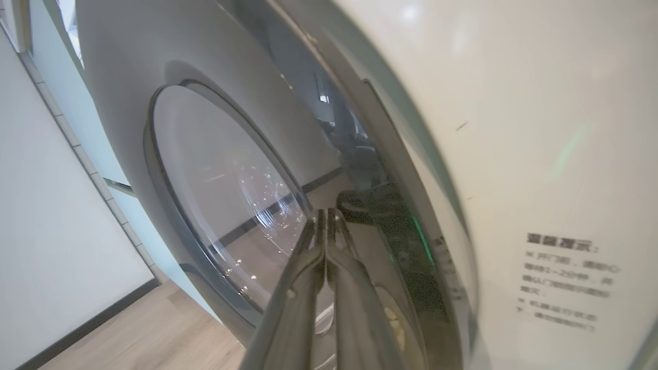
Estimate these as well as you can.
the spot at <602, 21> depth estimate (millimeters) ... 52
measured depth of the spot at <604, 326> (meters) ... 0.081
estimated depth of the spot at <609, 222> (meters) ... 0.067
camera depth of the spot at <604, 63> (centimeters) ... 5.5
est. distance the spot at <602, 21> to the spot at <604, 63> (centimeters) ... 0.9
